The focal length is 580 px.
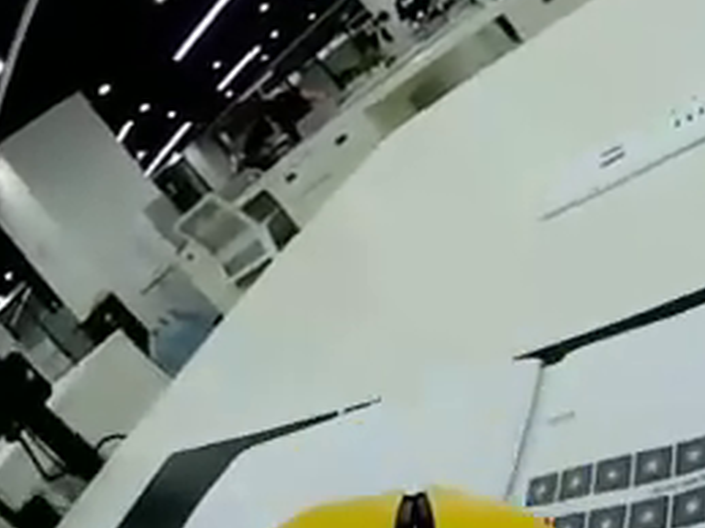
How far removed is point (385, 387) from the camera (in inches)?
9.26

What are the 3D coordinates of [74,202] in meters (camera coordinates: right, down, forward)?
(-2.213, -0.467, 4.180)

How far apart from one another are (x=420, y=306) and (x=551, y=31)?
60.9 cm

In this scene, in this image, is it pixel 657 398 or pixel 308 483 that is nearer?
pixel 657 398

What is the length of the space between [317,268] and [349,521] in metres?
0.432

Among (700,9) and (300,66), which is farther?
(300,66)

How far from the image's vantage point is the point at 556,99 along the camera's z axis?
415 mm

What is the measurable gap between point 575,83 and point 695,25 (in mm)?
115

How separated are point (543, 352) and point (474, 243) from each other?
0.416 ft

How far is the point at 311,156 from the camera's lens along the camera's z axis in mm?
2687

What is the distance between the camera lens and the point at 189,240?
3.390 m

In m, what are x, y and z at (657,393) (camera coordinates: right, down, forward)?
(0.070, 0.031, 0.117)

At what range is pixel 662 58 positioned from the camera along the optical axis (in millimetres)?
314

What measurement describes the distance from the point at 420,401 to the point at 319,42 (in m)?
5.335

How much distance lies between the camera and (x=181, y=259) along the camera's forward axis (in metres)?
3.506

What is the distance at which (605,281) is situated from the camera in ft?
0.593

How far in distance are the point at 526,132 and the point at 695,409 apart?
12.88 inches

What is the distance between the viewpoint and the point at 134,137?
5.144 meters

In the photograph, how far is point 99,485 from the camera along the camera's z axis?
44.9cm

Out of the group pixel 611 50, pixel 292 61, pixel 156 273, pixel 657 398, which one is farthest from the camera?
pixel 292 61

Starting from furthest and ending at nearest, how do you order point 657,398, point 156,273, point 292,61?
point 292,61 > point 156,273 > point 657,398

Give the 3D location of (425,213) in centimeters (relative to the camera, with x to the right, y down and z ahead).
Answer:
(5.2, -3.6, 40.8)

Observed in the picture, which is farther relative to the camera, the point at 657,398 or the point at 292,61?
the point at 292,61
